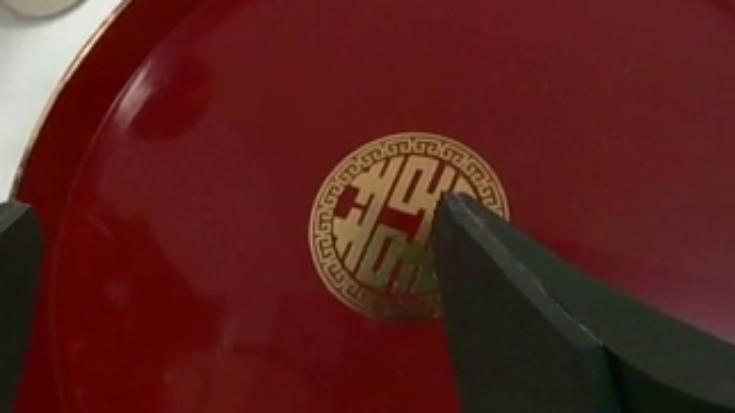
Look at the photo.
Straight-line range from the fingertips to the red tray located at (626,140): 200 millimetres.
